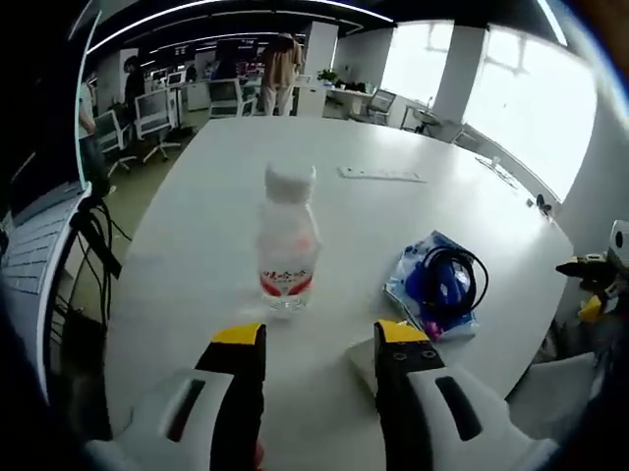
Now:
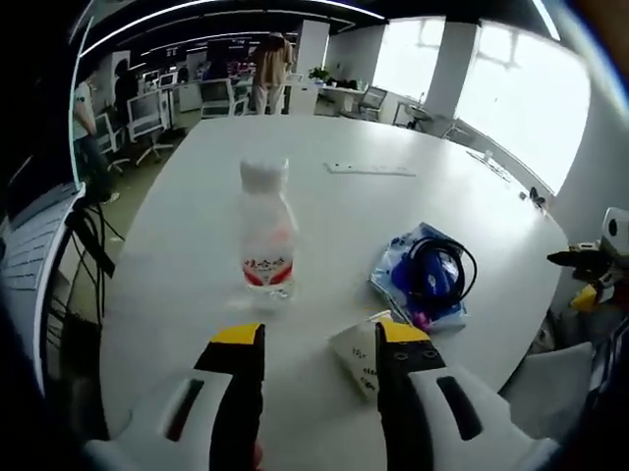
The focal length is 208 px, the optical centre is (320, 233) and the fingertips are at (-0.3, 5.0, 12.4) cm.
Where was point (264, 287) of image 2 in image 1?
[282, 298]
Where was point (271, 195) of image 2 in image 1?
[297, 205]
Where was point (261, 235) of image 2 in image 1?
[283, 242]
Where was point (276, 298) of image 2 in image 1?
[292, 308]
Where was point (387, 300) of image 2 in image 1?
[401, 309]
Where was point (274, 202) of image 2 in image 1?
[298, 211]
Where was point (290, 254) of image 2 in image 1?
[311, 265]
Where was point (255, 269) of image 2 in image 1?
[274, 280]
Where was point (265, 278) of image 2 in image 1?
[284, 289]
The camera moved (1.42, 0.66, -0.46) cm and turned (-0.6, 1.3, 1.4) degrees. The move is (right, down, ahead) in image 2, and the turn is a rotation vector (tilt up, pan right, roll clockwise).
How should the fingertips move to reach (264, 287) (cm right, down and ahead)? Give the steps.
In image 1: (282, 298)
Lens distortion: small
Without the rotation = (282, 298) rotated by (0.6, -1.3, -1.4) degrees = (279, 297)
Disparity in x = 279 - 264 = 15 px
Pixels from centre = 279 - 320 = -41 px
Depth = (focal length × move right - pixels from centre × move ahead) / disparity = (208 × 1.42 - (-41) × (-0.46)) / 15 = (295.36 - 18.86) / 15 = 276.5 / 15 = 18.4 cm
Right of the camera ≈ -5.2 cm
Down from the camera ≈ 5.0 cm
Offset = (right, down, depth) - fingertips = (-5.2, 5.0, 18.4) - (-0.3, 5.0, 12.4) = (-4.9, 0.0, 6.0) cm
Is that point where the fingertips would close? no
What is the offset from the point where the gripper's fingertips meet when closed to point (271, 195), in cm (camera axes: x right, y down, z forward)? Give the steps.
In image 1: (297, 205)
Lens distortion: small
Without the rotation = (297, 205) rotated by (0.6, -1.3, -1.4) degrees = (291, 203)
Disparity in x = 291 - 271 = 20 px
Pixels from centre = 291 - 320 = -29 px
Depth = (focal length × move right - pixels from centre × move ahead) / disparity = (208 × 1.42 - (-29) × (-0.46)) / 20 = (295.36 - 13.34) / 20 = 282.02 / 20 = 14.1 cm
Right of the camera = (x - centre x) × depth / focal length = (271 - 320) × 14.1 / 208 = -3.3 cm
Down from the camera = (y - centre y) × depth / focal length = (195 - 233) × 14.1 / 208 = -2.6 cm
Offset = (right, down, depth) - fingertips = (-3.3, -2.6, 14.1) - (-0.3, 5.0, 12.4) = (-3.0, -7.6, 1.7) cm
Is that point where the fingertips would close? no
